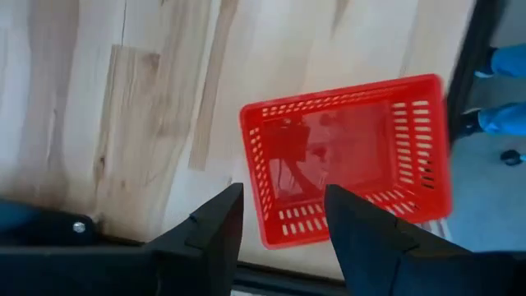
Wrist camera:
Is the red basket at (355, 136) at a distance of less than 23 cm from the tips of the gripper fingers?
yes
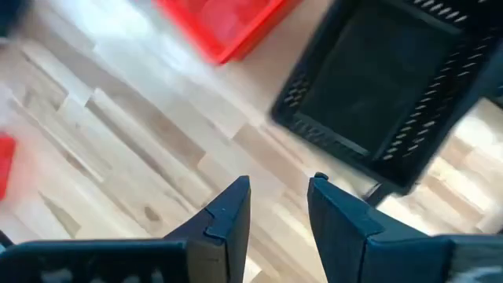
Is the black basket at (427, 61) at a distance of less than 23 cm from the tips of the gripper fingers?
no
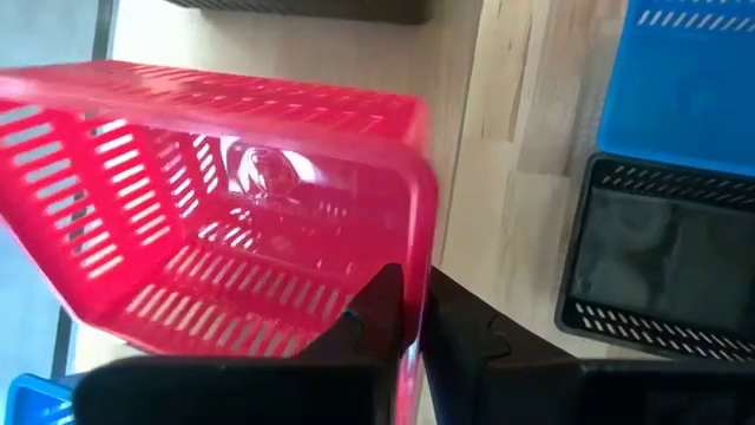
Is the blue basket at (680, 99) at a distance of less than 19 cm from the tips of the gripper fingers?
no
